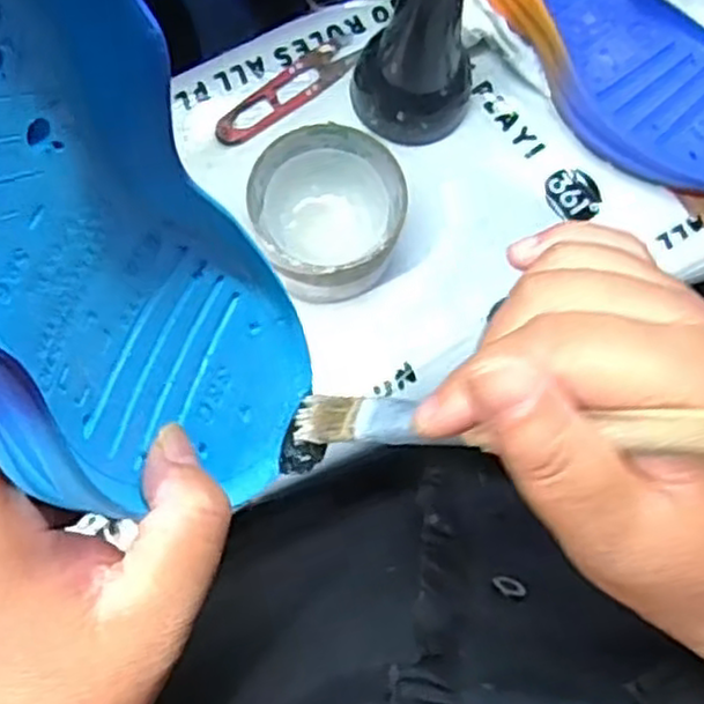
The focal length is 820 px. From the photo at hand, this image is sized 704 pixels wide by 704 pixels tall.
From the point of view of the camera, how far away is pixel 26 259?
6.26 inches

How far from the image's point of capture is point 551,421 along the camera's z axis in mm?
194

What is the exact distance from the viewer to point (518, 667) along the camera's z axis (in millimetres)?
267

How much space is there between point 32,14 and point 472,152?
0.378 meters

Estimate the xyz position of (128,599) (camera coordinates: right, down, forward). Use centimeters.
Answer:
(-5.7, 6.3, 20.8)

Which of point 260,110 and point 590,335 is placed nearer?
point 590,335

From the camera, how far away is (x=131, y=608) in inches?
8.17

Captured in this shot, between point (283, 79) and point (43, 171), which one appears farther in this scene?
point (283, 79)

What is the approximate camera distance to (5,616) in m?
0.193

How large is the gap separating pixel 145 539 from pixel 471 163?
13.41 inches

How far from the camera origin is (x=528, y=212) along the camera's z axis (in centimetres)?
48.0

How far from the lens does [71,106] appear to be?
156 mm

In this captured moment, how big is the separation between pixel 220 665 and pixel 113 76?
22.9 centimetres

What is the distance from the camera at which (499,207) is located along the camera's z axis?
48.1 centimetres

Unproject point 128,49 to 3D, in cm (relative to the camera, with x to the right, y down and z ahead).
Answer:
(-4.2, -5.7, 14.9)

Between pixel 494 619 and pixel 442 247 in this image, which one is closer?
pixel 494 619

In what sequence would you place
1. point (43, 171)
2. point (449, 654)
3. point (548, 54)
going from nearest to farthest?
point (43, 171)
point (449, 654)
point (548, 54)

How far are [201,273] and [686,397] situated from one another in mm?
129

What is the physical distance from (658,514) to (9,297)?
158 mm

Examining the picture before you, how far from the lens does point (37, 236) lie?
161 mm

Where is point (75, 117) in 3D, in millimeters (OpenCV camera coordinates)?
(-55, -47, 158)

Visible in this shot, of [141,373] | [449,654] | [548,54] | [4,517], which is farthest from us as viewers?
[548,54]

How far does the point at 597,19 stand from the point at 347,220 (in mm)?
191
